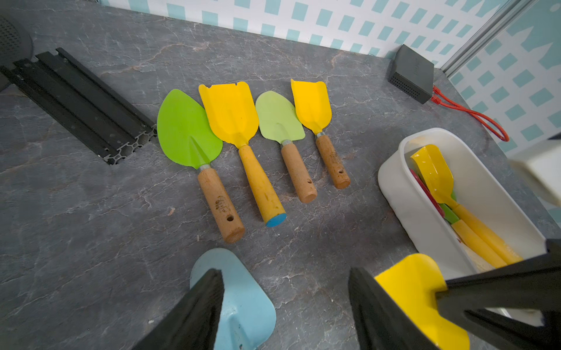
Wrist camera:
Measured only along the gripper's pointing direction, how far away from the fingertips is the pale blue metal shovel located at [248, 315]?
About 4.3cm along the axis.

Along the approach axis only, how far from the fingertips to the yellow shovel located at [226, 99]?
The yellow shovel located at [226, 99] is 23.1cm ahead.

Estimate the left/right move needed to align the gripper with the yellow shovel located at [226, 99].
Roughly 8.1cm left.

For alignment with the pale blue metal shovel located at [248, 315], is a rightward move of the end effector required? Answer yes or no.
No.

